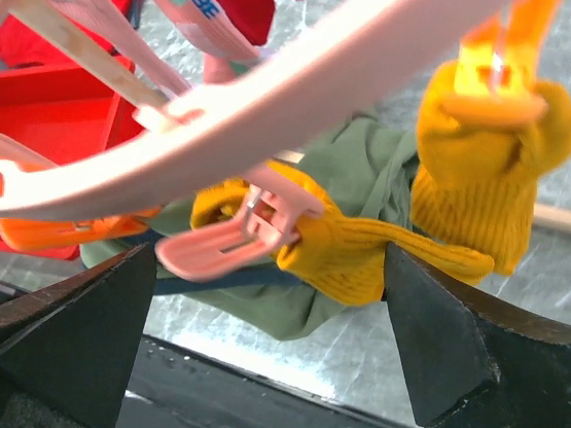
Measured from the camera, the spot at x=396, y=219 is 0.363 m away.
Of the spot at x=104, y=164 and the spot at x=504, y=50, the shallower in depth is the spot at x=104, y=164.
As the crow flies, the spot at x=86, y=259 to the spot at x=117, y=33 is 0.177 m.
The picture puts the spot at x=55, y=275 at a depth of 0.594 m.
